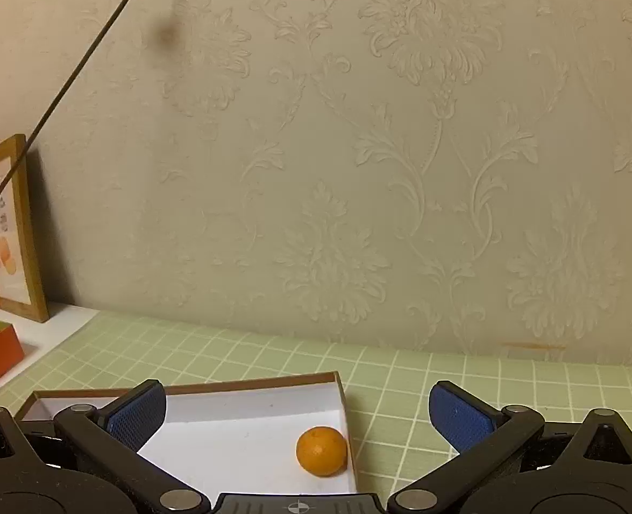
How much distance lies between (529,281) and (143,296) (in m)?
0.54

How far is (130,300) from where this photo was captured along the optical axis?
1.999 ft

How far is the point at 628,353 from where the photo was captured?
0.35 m

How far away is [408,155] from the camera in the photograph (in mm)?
383

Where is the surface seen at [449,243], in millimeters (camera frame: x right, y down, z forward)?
(137, -15, 398)

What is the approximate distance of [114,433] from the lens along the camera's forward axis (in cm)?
8.8

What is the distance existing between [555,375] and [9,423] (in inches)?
17.00

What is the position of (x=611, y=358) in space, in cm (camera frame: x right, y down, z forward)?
(34.2, 10.8, 36.0)

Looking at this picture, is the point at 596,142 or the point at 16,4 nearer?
the point at 596,142

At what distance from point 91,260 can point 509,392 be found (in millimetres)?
650

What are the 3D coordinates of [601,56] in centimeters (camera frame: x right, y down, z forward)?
(26.8, -19.3, 27.2)

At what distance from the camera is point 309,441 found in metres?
0.28

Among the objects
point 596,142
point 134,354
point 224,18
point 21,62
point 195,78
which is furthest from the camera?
point 21,62

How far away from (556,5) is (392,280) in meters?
0.34

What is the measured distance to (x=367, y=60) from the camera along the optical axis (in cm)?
36.2

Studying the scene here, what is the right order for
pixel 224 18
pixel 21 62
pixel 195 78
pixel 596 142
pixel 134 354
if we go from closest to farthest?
pixel 596 142
pixel 224 18
pixel 195 78
pixel 134 354
pixel 21 62

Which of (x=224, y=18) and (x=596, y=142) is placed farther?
(x=224, y=18)

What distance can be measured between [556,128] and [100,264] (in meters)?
0.67

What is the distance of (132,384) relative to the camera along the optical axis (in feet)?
1.38

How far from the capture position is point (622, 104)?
279 millimetres

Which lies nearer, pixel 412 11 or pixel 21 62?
pixel 412 11

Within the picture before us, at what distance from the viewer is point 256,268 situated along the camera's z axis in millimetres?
496

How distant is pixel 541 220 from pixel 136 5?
549 mm
